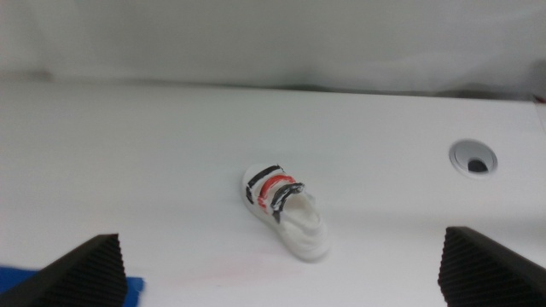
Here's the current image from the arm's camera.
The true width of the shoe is 5.4 centimetres.
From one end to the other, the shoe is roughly 13.2 centimetres.
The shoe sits 41.0 centimetres from the camera.
